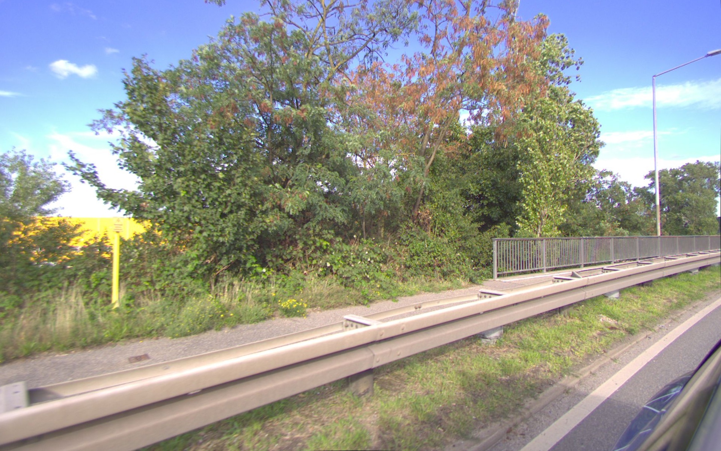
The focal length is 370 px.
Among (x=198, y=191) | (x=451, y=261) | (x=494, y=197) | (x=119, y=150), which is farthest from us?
(x=494, y=197)

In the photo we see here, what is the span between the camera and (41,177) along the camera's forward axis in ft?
52.1

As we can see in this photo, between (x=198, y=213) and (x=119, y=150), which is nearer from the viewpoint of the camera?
(x=198, y=213)

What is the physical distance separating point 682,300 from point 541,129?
659 cm

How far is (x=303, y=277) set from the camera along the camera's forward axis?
7.39 m

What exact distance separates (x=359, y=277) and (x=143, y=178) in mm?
4298

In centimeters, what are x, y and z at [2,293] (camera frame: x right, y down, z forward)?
(-503, 99, 531)

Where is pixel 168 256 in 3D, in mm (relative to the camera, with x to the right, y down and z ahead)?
(-3223, 579, 6423)

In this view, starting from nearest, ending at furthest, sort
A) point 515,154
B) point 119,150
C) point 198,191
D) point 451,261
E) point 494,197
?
1. point 198,191
2. point 119,150
3. point 451,261
4. point 494,197
5. point 515,154

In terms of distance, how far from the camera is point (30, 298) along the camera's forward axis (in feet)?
17.0

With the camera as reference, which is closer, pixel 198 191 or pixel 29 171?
pixel 198 191

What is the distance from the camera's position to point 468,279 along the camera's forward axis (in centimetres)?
909

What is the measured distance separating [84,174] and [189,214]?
1.60 meters

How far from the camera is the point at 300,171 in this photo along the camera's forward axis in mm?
7714

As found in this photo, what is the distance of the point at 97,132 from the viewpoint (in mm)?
7352

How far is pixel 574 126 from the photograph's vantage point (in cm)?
1256

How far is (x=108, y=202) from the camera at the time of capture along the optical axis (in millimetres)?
5723

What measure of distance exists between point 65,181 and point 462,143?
17.3 metres

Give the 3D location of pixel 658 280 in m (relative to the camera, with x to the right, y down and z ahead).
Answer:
(6.64, 1.25, 8.17)

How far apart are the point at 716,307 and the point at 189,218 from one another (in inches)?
368

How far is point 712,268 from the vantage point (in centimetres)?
1102

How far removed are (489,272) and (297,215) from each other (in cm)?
517
